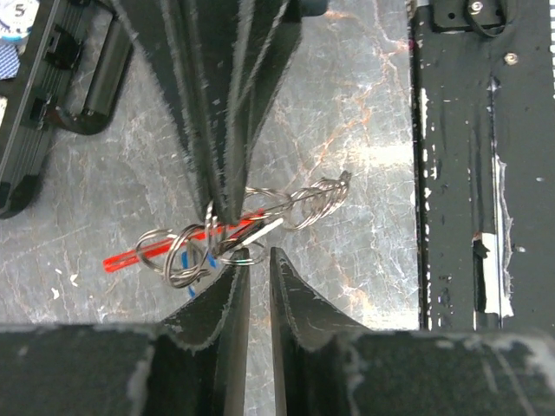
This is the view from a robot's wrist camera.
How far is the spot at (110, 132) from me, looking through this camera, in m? Its depth is about 0.37 meters.
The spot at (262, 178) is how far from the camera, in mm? Maybe 354 millimeters.
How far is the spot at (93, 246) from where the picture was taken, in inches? About 14 inches from the camera.
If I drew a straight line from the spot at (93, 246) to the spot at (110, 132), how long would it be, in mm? About 115 millimeters apart.
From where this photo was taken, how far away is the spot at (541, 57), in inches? Somewhere near 13 inches.
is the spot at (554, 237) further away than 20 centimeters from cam yes
